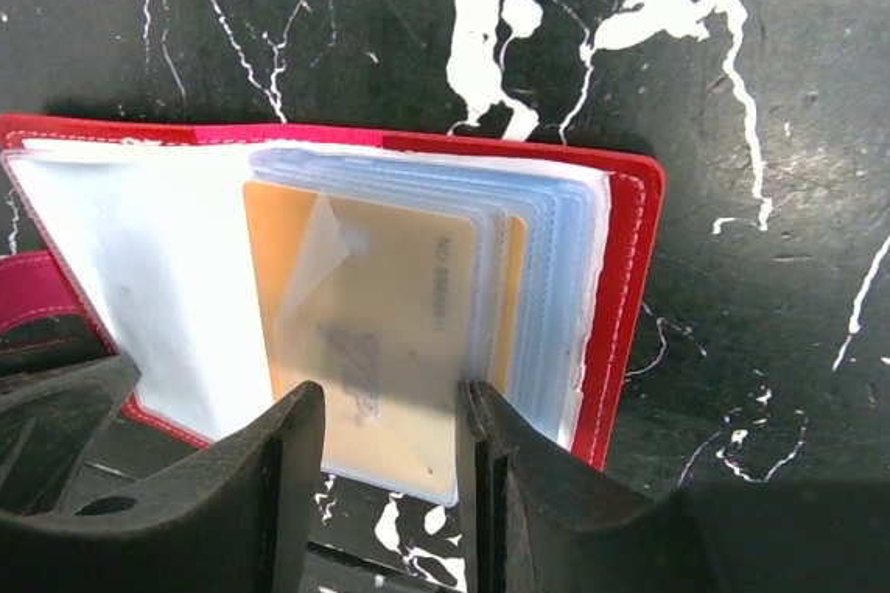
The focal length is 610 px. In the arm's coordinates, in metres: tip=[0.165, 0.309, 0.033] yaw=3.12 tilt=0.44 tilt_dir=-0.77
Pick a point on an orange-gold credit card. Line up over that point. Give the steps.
Orange-gold credit card: at (389, 310)
Where the gripper would land: (399, 373)
Error right in the picture ≈ -0.001 m
Error up in the picture ≈ 0.018 m
Picture right, in the arm's axes = (cos(yaw), sin(yaw)) = (cos(3.12), sin(3.12)) = (-1.000, 0.022)
Picture up, in the arm's axes = (-sin(yaw), cos(yaw)) = (-0.022, -1.000)
Move = error right × picture right + error up × picture up = -0.001 × (-1.000, 0.022) + 0.018 × (-0.022, -1.000) = (0.001, -0.018) m
Goal = tip + move = (0.165, 0.309) + (0.001, -0.018) = (0.166, 0.291) m
Distance to move = √(0.001² + (-0.018)²) = 0.018 m
Lined up already (within 0.02 m)? 0.018 < 0.02, so yes
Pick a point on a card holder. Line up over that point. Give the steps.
Card holder: at (630, 318)
Where the gripper would land: (399, 373)
Error right in the picture ≈ 0.053 m
Error up in the picture ≈ 0.021 m
Picture right, in the arm's axes = (cos(yaw), sin(yaw)) = (cos(3.12), sin(3.12)) = (-1.000, 0.022)
Picture up, in the arm's axes = (-sin(yaw), cos(yaw)) = (-0.022, -1.000)
Move = error right × picture right + error up × picture up = 0.053 × (-1.000, 0.022) + 0.021 × (-0.022, -1.000) = (-0.053, -0.020) m
Goal = tip + move = (0.165, 0.309) + (-0.053, -0.020) = (0.112, 0.289) m
Distance to move = √((-0.053)² + (-0.020)²) = 0.057 m
Lined up already (within 0.02 m)? 0.057 ≥ 0.02, so no
